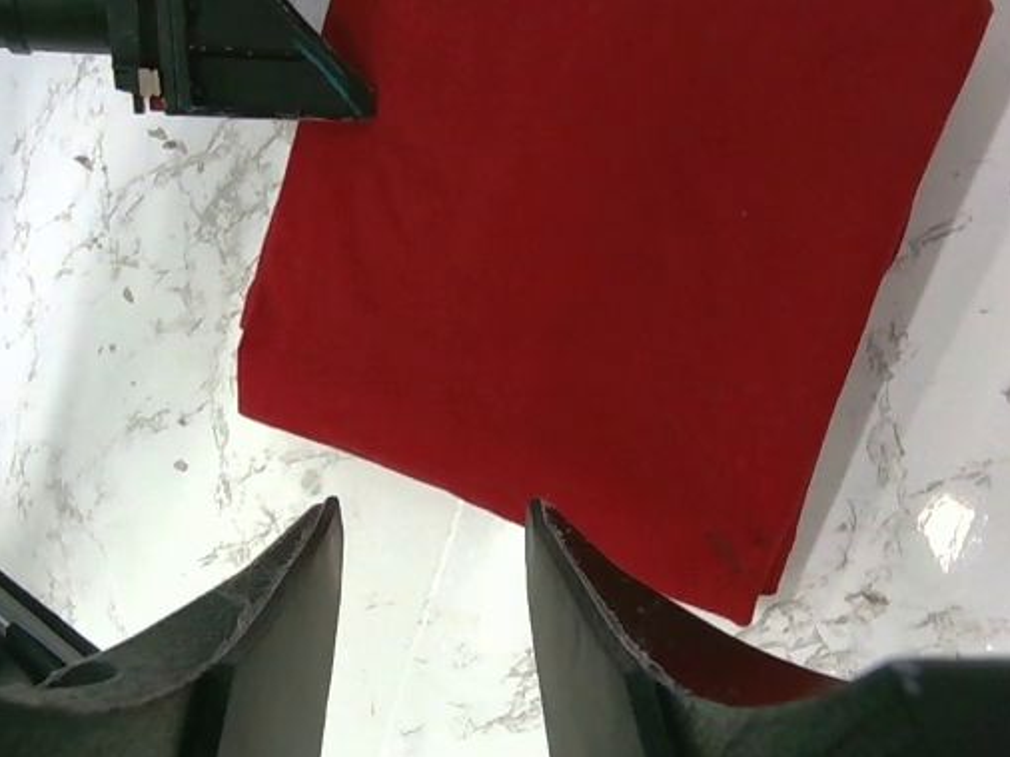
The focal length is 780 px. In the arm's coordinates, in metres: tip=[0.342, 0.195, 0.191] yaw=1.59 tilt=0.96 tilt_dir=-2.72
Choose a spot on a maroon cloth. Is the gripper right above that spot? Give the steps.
Maroon cloth: pixel (575, 282)
Where the gripper would land: (638, 466)
Gap right in the image ≈ -0.023 m
Gap up in the image ≈ 0.067 m
Image right, in the arm's axes = (cos(yaw), sin(yaw)) = (cos(1.59), sin(1.59)) = (-0.019, 1.000)
Image up, in the arm's axes = (-sin(yaw), cos(yaw)) = (-1.000, -0.019)
Move = gap right * image right + gap up * image up = -0.023 * (-0.019, 1.000) + 0.067 * (-1.000, -0.019) = (-0.067, -0.024) m
New position = tip + move = (0.342, 0.195) + (-0.067, -0.024) = (0.275, 0.171) m
Length of the move = sqrt((-0.067)^2 + (-0.024)^2) = 0.071 m
Lined up (within 0.02 m)? 0.071 >= 0.02, so no
